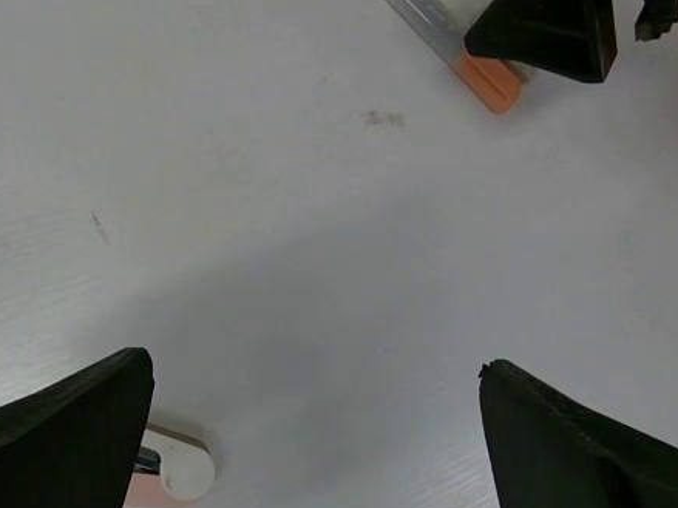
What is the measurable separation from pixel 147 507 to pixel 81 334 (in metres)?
0.091

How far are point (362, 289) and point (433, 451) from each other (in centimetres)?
10.4

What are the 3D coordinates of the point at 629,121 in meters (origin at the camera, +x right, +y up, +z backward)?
(0.203, 0.092, -0.430)

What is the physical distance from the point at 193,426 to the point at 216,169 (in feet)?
0.455

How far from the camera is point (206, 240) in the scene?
327mm

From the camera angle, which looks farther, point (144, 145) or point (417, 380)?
point (417, 380)

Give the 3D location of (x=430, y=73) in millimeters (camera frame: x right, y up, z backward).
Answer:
(57, 112, -386)

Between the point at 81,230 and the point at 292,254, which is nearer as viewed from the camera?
the point at 81,230

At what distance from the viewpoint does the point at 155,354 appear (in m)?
0.310

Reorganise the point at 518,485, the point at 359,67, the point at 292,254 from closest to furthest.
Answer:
the point at 518,485 < the point at 292,254 < the point at 359,67

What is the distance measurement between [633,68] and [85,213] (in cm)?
37.8

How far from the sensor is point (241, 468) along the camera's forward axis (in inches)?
12.32

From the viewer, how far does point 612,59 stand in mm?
283

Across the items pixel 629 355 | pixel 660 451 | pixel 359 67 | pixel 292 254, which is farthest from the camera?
pixel 629 355

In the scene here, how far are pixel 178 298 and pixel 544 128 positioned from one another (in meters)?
0.259

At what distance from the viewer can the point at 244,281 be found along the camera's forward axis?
33.0cm

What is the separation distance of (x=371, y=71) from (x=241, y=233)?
0.129 metres

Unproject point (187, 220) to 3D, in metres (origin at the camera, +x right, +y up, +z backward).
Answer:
(-0.081, 0.018, -0.326)

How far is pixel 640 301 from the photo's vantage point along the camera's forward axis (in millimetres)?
409

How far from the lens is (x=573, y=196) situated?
1.329 ft

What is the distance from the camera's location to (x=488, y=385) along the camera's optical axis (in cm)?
13.9

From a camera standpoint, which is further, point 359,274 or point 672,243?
point 672,243

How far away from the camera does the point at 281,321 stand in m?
0.332
